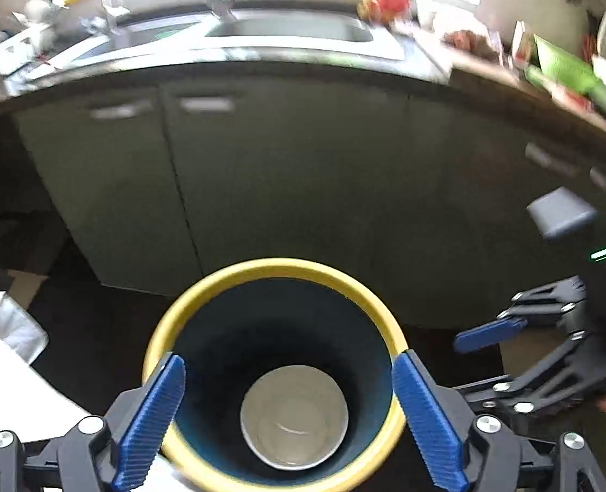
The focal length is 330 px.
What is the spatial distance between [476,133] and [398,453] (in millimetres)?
803

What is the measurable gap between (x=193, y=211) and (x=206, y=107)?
0.872ft

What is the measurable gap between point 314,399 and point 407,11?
0.91 meters

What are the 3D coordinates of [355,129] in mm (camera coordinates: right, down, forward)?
(87, -192, 521)

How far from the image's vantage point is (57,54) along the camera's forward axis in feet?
2.14

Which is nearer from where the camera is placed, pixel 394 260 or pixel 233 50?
pixel 233 50

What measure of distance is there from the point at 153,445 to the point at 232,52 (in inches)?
21.19

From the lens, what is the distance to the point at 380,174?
22.89 inches

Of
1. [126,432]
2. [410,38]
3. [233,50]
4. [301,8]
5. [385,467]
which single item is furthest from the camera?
[301,8]

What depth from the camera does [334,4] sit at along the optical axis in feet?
2.58

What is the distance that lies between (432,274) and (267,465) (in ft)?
2.00

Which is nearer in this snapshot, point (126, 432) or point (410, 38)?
point (126, 432)

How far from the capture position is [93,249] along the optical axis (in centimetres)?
83.7

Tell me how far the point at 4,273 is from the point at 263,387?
1436 mm

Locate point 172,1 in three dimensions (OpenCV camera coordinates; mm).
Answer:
(-393, -789, 786)

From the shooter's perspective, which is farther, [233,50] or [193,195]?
[193,195]

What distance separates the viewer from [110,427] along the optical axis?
66 mm

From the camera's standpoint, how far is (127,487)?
0.05 m

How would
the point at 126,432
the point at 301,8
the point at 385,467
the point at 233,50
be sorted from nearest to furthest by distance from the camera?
the point at 126,432, the point at 233,50, the point at 385,467, the point at 301,8

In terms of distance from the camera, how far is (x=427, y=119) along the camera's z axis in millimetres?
488

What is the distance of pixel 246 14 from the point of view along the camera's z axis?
736mm

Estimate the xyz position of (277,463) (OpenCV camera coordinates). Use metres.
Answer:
(-0.028, 0.254, 0.329)

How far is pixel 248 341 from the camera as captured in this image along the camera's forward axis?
1.233ft
